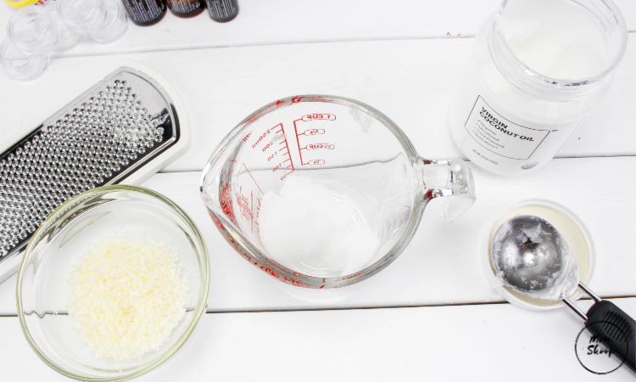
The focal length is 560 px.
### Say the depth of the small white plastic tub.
0.293 m

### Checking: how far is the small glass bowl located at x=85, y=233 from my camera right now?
0.304 m

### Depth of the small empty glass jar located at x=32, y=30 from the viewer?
0.332 m

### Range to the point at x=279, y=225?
0.272 m

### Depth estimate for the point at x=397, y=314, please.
0.285 m

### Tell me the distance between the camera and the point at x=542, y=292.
0.278 m

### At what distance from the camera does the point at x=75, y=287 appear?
0.287 m

